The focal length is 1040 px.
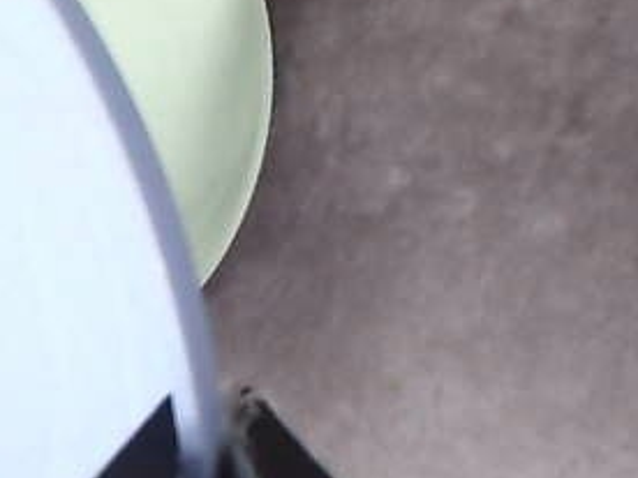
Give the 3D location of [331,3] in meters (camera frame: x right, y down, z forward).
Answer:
(0.004, -0.078, 0.345)

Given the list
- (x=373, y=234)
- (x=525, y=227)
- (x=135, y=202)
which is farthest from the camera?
(x=373, y=234)

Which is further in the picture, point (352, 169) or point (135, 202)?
point (352, 169)

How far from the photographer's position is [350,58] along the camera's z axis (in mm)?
342

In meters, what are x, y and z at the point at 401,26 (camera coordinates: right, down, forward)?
(0.026, -0.068, 0.335)

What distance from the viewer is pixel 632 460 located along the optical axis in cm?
30.4

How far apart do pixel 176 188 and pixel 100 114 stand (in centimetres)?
25.9

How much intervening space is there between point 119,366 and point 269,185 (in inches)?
8.33

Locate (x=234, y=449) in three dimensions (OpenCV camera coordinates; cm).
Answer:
(-0.9, 2.3, 11.3)

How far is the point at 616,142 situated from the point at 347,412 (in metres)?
0.118

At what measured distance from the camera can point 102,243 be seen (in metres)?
0.143

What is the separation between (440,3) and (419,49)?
0.051 ft

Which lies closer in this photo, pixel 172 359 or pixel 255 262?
pixel 172 359

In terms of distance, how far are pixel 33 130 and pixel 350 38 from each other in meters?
0.211

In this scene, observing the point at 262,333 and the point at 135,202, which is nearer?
the point at 135,202

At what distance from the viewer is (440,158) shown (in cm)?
32.8

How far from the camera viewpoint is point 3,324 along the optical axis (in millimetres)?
156

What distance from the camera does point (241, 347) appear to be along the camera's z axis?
357mm

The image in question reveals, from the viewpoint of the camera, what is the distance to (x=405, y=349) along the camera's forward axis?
0.332 m

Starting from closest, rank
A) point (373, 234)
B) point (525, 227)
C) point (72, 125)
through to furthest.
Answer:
point (72, 125), point (525, 227), point (373, 234)

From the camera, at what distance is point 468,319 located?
1.063ft

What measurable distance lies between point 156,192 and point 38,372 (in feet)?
0.190

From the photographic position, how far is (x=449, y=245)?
12.87 inches
